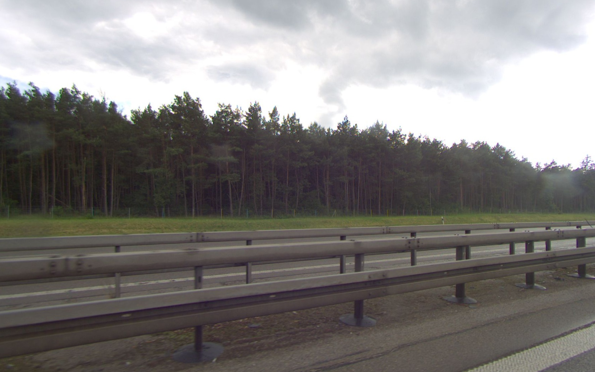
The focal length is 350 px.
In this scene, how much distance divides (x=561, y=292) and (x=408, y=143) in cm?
5975

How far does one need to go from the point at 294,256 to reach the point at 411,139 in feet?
205

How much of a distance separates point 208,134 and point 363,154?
26.0m

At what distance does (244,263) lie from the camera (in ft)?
11.7

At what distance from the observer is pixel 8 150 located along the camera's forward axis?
37382mm

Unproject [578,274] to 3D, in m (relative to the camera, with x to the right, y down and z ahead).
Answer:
(5.71, 1.73, 6.99)

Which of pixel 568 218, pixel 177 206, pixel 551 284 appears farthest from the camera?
pixel 177 206

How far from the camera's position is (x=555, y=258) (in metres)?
6.30

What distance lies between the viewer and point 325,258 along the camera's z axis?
4149mm

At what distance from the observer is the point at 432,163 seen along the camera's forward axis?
2530 inches

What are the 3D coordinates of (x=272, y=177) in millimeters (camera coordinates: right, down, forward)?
(-3711, -1140, 51910)

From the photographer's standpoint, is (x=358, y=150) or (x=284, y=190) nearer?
(x=284, y=190)

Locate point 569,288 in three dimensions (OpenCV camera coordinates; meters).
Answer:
(4.77, 1.72, 6.03)

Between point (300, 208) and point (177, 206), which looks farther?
point (300, 208)

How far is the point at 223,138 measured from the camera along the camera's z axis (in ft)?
151

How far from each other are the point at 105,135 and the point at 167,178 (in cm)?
797

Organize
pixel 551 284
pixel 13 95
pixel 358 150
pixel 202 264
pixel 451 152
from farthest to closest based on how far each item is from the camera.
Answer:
1. pixel 451 152
2. pixel 358 150
3. pixel 13 95
4. pixel 551 284
5. pixel 202 264

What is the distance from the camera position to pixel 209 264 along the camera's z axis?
3435 mm

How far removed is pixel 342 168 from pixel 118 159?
3413cm

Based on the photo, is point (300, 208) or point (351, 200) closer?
point (300, 208)

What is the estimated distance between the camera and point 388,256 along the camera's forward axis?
435 centimetres

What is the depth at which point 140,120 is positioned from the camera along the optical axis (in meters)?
43.1

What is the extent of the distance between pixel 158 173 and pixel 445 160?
166 feet
